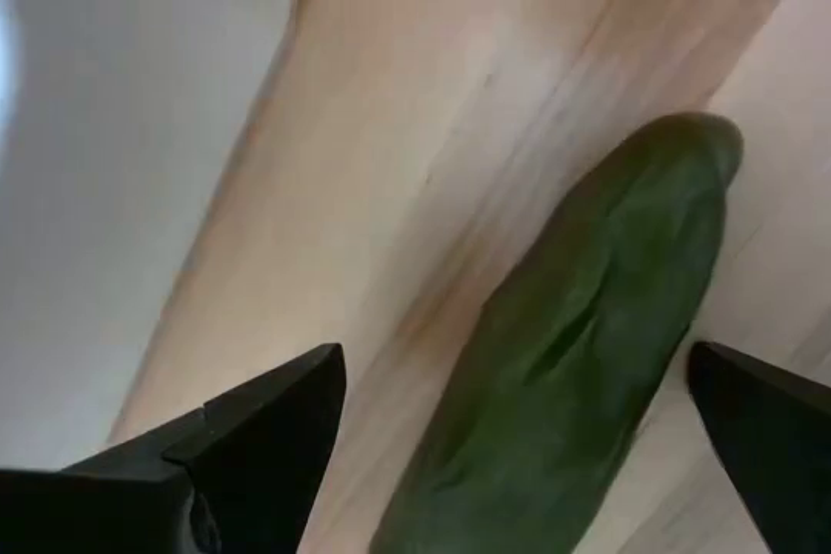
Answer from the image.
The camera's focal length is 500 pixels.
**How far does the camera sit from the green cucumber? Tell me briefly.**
Around 8.9 centimeters.

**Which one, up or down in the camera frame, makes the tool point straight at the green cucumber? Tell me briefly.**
Up, in the camera frame.

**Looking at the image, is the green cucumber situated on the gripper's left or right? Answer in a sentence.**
It's right for the green cucumber.

